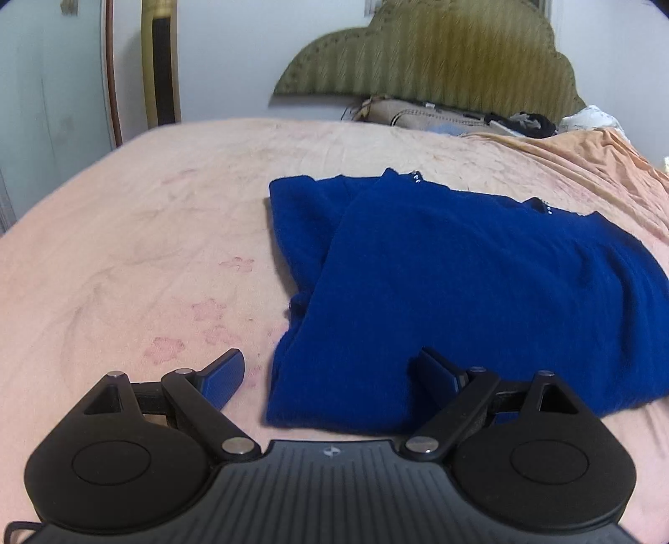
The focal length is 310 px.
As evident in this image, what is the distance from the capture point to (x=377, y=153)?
424 millimetres

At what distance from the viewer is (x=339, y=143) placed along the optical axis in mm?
449

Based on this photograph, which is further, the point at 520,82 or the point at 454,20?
the point at 520,82

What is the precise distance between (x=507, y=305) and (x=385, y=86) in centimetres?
131.7

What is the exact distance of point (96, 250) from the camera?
0.209m

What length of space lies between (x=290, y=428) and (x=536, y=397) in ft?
0.324

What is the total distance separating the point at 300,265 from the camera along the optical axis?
19.1 cm

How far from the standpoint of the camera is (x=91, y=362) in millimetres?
133

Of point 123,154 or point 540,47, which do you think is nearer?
point 123,154

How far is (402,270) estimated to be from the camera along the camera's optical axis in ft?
0.634

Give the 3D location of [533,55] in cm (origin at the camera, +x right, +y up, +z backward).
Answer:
(108.6, 119.5, -110.5)

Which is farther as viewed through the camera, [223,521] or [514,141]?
[514,141]

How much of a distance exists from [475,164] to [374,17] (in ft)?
3.501

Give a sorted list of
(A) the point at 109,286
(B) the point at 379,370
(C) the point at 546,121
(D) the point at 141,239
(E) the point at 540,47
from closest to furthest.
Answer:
(B) the point at 379,370 → (A) the point at 109,286 → (D) the point at 141,239 → (C) the point at 546,121 → (E) the point at 540,47

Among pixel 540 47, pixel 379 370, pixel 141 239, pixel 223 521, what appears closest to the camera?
pixel 223 521

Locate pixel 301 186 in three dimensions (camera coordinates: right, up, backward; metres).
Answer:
(-0.026, 0.077, -0.256)

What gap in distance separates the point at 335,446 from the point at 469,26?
5.459 ft

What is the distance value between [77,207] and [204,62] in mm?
1100

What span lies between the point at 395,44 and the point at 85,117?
128.6 cm

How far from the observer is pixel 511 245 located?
0.238 metres

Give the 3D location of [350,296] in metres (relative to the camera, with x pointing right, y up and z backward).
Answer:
(0.010, -0.010, -0.171)

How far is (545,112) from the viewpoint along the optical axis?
4.380 ft

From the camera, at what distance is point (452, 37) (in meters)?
1.044
